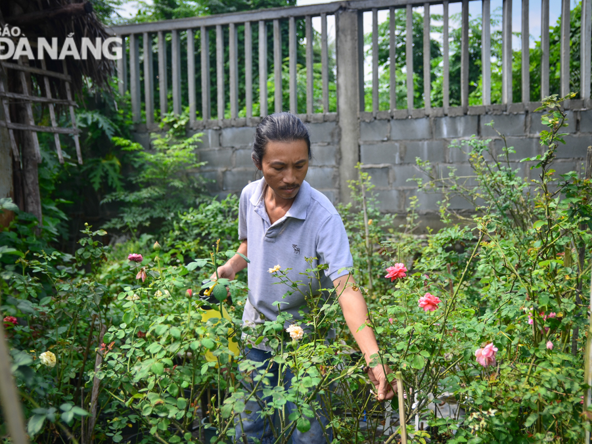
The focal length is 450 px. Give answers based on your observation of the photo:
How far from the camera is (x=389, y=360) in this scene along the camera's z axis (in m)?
1.49

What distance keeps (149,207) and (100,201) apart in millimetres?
748

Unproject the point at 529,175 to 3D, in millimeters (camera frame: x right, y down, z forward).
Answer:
(2258, -447, 4304)

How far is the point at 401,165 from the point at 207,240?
6.94 feet

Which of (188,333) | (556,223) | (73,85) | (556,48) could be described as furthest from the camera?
(556,48)

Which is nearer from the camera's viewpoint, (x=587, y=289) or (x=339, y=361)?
(x=339, y=361)

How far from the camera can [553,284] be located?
155 cm

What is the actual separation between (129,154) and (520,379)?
4.94 meters

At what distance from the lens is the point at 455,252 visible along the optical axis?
9.28ft

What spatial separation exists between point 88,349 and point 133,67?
14.3 feet

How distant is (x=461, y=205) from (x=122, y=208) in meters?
3.73

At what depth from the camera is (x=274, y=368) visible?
2098 mm

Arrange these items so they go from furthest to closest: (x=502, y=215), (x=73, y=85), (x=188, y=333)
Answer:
(x=73, y=85)
(x=502, y=215)
(x=188, y=333)

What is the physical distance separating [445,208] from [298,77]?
6.45 m

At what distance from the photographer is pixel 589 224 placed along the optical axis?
5.06ft

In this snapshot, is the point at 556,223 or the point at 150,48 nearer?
the point at 556,223

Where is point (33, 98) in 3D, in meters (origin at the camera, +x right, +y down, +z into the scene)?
(-2.07, -0.97, 3.52)

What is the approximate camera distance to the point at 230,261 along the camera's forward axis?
2.26 metres

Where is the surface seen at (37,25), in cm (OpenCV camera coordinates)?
(-206, -157, 357)

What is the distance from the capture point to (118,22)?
9093 mm

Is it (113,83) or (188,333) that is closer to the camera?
(188,333)

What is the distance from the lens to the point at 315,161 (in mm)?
4894

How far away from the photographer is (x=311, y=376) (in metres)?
1.30
